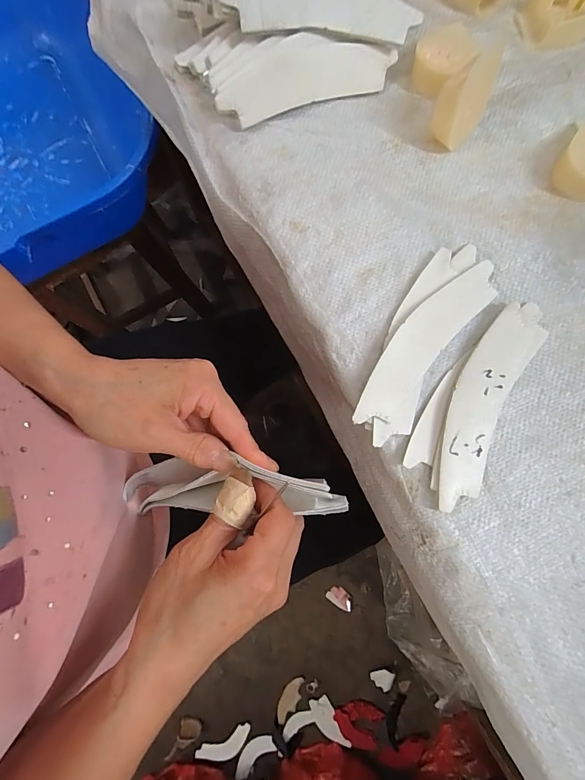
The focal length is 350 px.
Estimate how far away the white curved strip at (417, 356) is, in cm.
25.4
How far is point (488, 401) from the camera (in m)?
0.245
